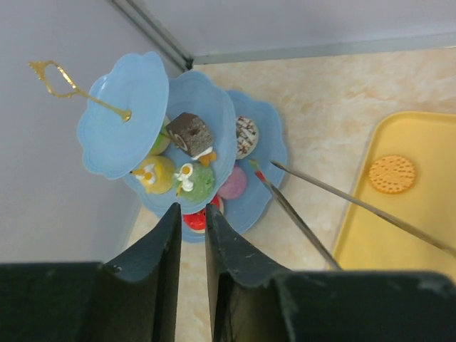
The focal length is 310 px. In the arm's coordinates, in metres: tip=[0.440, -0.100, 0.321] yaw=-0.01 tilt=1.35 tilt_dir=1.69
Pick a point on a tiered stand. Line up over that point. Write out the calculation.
Tiered stand: pixel (121, 114)
Where the gripper would land: (319, 275)
Gap right in the image ≈ -0.154 m
Gap up in the image ≈ 0.170 m
Image right, in the arm's axes = (cos(yaw), sin(yaw)) = (cos(-0.01), sin(-0.01)) = (1.000, -0.010)
Image up, in the arm's axes = (-sin(yaw), cos(yaw)) = (0.010, 1.000)
Move = gap right · image right + gap up · image up = -0.154 · (1.000, -0.010) + 0.170 · (0.010, 1.000) = (-0.152, 0.172) m
Target = tip + move = (0.440, -0.100) + (-0.152, 0.172) = (0.288, 0.072) m
Distance to move = √((-0.152)² + 0.172²) = 0.230 m
Lined up to begin with (within 0.02 m)? 0.230 ≥ 0.02, so no
